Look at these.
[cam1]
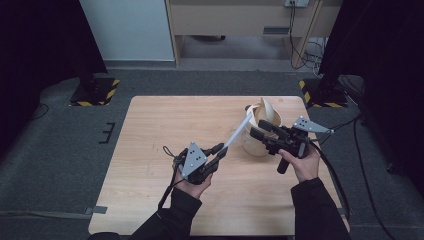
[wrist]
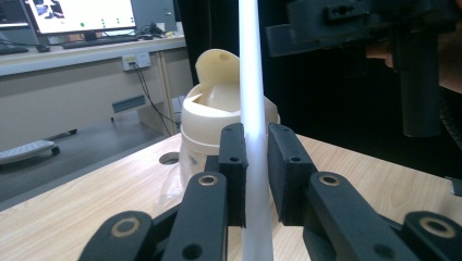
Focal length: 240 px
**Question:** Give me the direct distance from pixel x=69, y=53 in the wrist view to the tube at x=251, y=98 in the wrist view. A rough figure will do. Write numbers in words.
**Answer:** Five feet.

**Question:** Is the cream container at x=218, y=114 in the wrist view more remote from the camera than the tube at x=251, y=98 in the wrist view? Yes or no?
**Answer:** Yes.

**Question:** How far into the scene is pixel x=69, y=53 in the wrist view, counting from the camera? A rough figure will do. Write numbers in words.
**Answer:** Four feet.

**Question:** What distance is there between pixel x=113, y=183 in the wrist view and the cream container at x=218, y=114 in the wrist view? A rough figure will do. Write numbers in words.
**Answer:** One foot.

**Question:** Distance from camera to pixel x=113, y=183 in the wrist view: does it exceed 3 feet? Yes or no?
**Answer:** No.

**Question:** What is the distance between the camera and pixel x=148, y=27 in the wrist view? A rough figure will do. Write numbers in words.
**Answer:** Six feet.

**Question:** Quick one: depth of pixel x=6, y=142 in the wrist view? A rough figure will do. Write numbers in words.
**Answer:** Four feet.

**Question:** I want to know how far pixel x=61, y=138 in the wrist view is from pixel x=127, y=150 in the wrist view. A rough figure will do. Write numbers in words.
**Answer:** Two feet.

